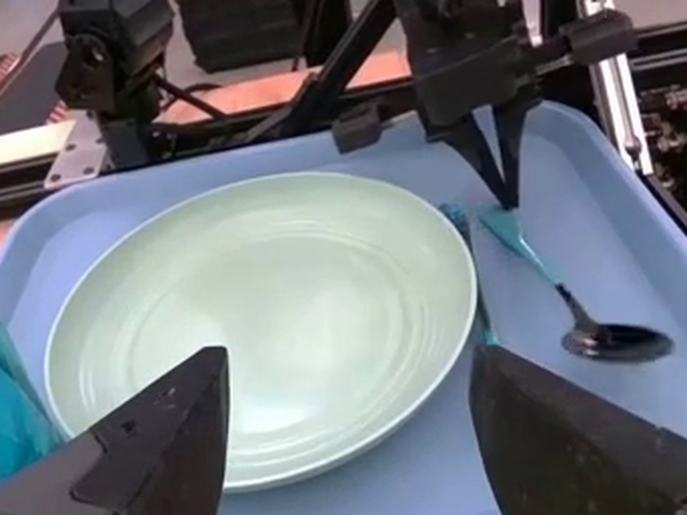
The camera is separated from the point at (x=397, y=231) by 41 centimeters.
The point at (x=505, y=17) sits 36 centimeters from the camera.
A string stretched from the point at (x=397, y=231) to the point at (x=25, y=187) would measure 36 centimeters.
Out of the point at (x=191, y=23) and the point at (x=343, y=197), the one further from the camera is the point at (x=191, y=23).
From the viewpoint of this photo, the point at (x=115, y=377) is 36 centimeters away.
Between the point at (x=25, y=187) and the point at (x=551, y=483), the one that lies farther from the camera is the point at (x=25, y=187).
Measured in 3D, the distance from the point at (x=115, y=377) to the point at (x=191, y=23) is 264 centimeters.
